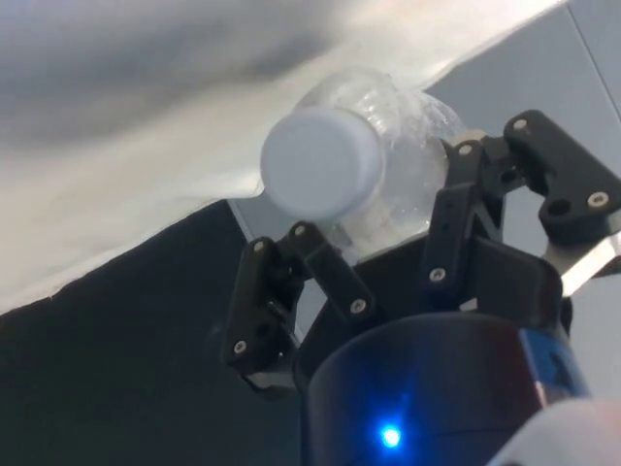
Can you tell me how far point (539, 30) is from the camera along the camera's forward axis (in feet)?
3.056

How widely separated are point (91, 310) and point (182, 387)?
0.193m

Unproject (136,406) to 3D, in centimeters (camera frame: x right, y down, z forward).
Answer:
(-27.2, 25.2, 91.7)

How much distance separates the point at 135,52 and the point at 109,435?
86.5cm

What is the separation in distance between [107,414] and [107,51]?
33.60 inches

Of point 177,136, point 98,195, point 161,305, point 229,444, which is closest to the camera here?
point 177,136

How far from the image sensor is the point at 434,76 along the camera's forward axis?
0.526 m

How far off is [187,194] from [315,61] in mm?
268

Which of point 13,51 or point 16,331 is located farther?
point 16,331

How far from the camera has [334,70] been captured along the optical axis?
0.295 meters

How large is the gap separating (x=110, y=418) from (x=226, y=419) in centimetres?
18.8

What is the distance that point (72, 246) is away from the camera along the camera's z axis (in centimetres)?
47.4

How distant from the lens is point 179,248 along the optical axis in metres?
0.935

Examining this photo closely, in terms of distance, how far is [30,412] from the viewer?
0.853 m

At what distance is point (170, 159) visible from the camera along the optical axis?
320mm

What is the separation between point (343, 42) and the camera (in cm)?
25.0

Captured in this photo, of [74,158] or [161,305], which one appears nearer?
[74,158]

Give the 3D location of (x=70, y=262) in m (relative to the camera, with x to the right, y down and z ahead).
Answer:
(-0.239, 0.019, 0.586)

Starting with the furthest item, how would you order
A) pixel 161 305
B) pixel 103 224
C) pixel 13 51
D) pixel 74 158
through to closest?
pixel 161 305 > pixel 103 224 > pixel 74 158 > pixel 13 51

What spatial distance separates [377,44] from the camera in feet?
0.944

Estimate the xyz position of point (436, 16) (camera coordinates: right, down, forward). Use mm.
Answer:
(61, -111, 293)

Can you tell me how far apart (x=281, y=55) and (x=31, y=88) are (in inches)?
4.00

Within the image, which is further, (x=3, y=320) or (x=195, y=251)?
(x=195, y=251)
